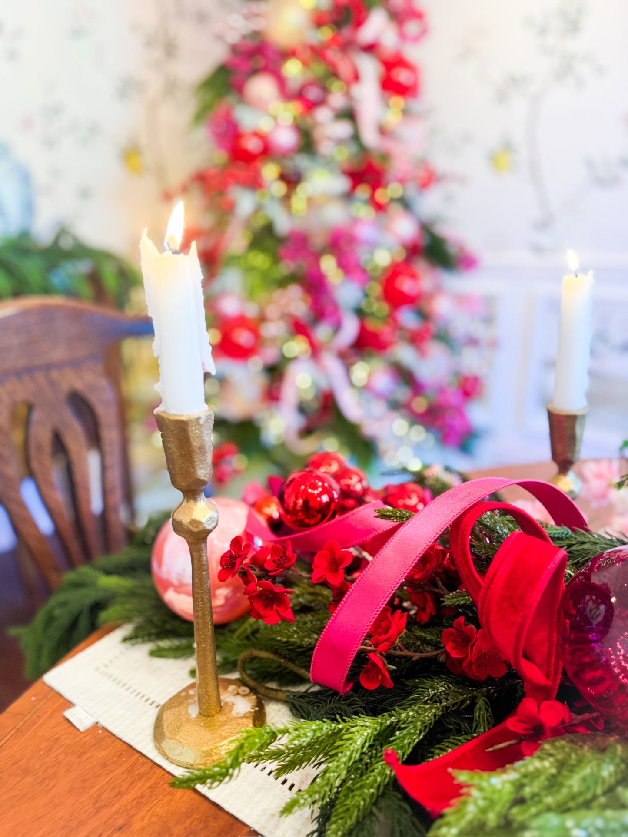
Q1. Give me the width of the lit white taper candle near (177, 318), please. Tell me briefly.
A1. The lit white taper candle near (177, 318): about 2 cm.

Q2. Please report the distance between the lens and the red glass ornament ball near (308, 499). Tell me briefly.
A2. It's roughly 53 cm from the lens.

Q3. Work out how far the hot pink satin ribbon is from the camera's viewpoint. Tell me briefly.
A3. It's 43 cm away.

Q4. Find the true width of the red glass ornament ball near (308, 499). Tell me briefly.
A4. About 4 cm.

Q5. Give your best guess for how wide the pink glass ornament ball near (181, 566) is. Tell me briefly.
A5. roughly 8 cm

